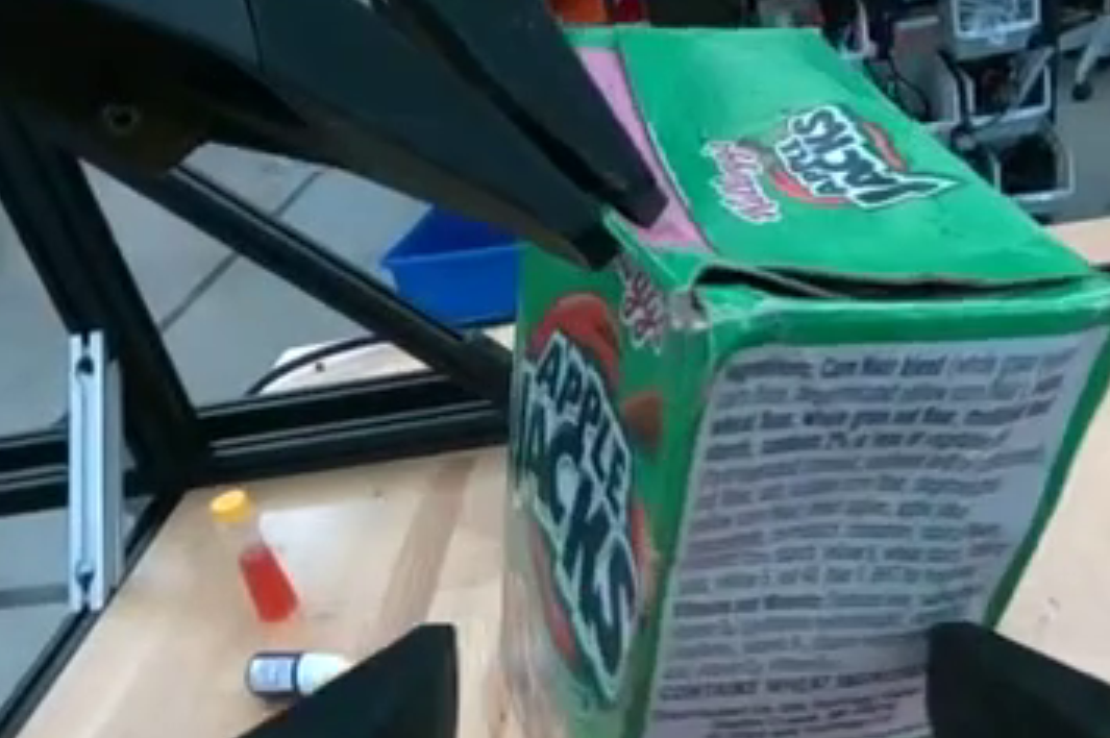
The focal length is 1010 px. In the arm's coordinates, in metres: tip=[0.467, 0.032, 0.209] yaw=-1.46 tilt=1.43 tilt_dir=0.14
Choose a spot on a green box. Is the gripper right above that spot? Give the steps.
Green box: at (792, 451)
Where the gripper would land: (693, 660)
Offset right in the picture ≈ 0.012 m
Offset up in the picture ≈ -0.008 m, ignoring height (the point only appears above the landing spot because of the viewpoint)
Picture right, in the arm's axes = (cos(yaw), sin(yaw)) = (cos(-1.46), sin(-1.46)) = (0.111, -0.994)
Picture up, in the arm's axes = (-sin(yaw), cos(yaw)) = (0.994, 0.111)
Move = offset right × picture right + offset up × picture up = 0.012 × (0.111, -0.994) + (-0.008) × (0.994, 0.111) = (-0.007, -0.013) m
Goal = tip + move = (0.467, 0.032) + (-0.007, -0.013) = (0.460, 0.019) m
Length of the move = √((-0.007)² + (-0.013)²) = 0.015 m
Lined up (within 0.02 m)? 0.015 < 0.02, so yes
